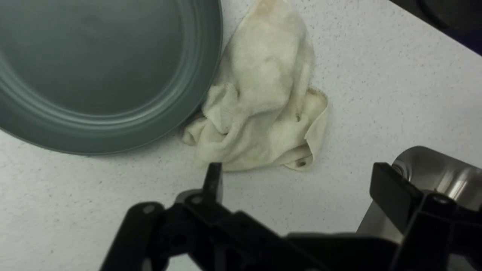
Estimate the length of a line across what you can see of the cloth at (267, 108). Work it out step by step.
Real span ~ 18.5 cm
Endpoints: (237, 171), (306, 31)
Span in pixels = sqrt((306 - 237)**2 + (171 - 31)**2) = 156 px
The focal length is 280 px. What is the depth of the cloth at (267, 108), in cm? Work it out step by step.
Depth = focal length * real span / span in pixels = 280 * 18.5 / 156 = 33.2 cm
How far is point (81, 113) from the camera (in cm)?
29.5
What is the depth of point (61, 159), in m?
0.31
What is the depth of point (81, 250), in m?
0.35
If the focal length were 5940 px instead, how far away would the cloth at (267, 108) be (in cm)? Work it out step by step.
Depth = focal length * real span / span in pixels = 5940 * 18.5 / 156 = 704.4 cm
